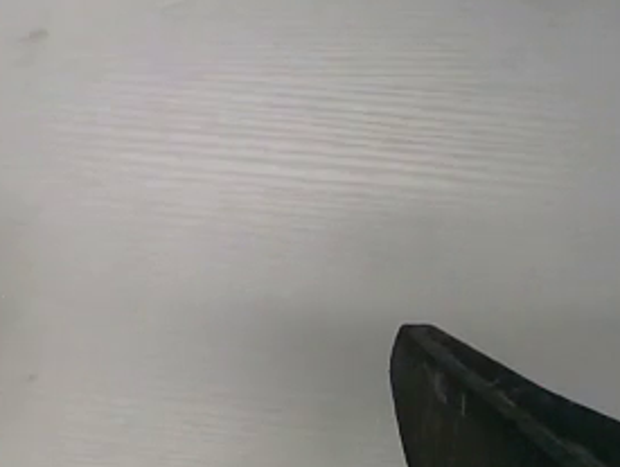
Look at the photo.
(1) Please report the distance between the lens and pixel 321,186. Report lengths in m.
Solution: 0.346
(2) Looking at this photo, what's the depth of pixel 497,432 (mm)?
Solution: 106
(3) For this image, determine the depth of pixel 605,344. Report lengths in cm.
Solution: 33.7
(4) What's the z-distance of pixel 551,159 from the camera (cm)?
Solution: 33.7
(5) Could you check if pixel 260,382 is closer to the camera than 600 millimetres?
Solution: yes
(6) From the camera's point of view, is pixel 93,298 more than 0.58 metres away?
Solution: no
